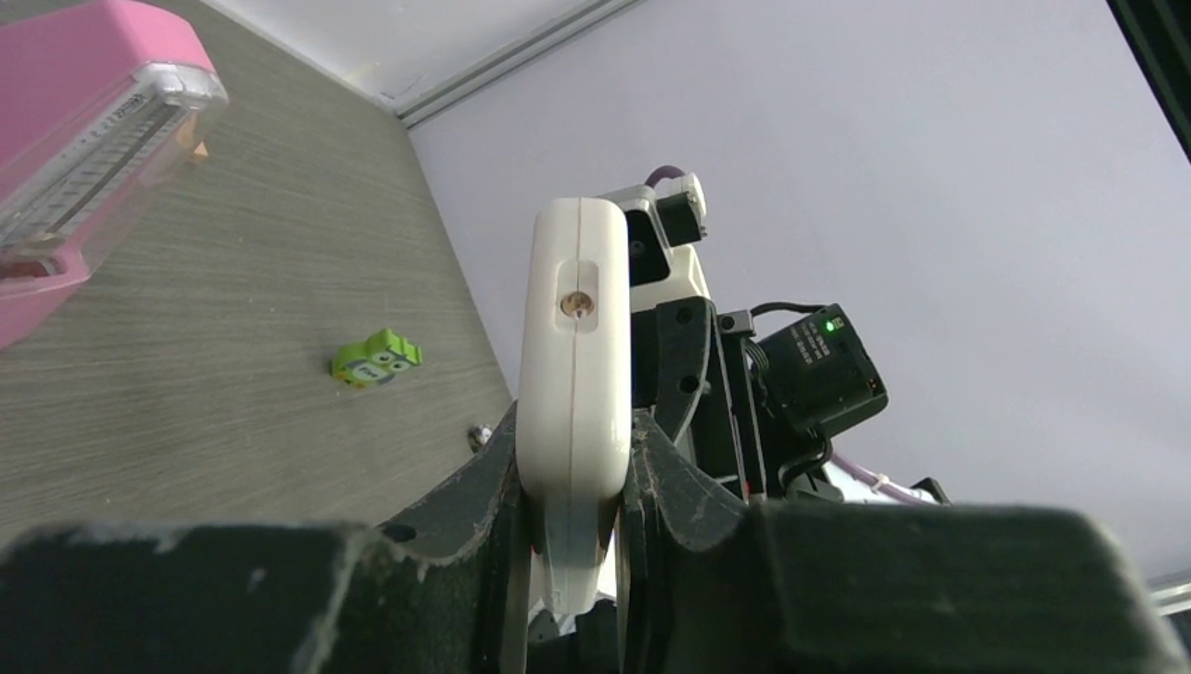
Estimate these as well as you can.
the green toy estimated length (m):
0.075
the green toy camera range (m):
0.534
